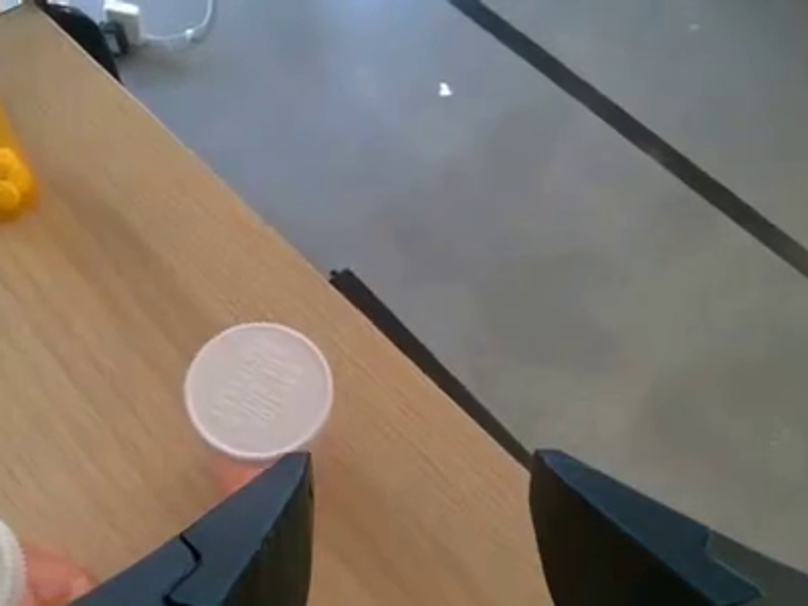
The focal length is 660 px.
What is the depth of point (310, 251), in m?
1.366
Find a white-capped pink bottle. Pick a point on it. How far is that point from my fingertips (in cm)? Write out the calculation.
Where the fingertips would meet: pixel (434, 476), depth ~ 10.9 cm
White-capped pink bottle: pixel (257, 390), depth ~ 11.5 cm
Ahead = object depth - fingertip depth = 11.5 - 10.9 = 0.6 cm
Right of the fingertips ~ -3.1 cm
Down from the fingertips ~ -1.4 cm
Distance = sqrt(ahead**2 + right**2 + down**2) = sqrt(0.6**2 + (-3.1)**2 + (-1.4)**2) = 3.5 cm
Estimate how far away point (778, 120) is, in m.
1.705
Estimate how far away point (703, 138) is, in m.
1.641
